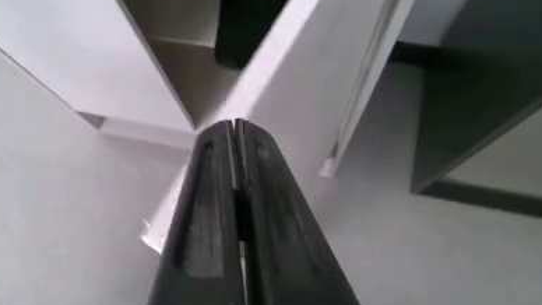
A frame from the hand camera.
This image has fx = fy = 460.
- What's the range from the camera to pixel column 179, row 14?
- about 736 mm
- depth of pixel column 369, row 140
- about 1058 mm
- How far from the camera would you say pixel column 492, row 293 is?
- about 1007 mm
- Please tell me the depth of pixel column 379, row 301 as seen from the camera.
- about 1000 mm
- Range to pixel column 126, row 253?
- about 1054 mm
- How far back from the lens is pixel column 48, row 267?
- about 1061 mm
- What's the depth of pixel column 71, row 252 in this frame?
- about 1063 mm
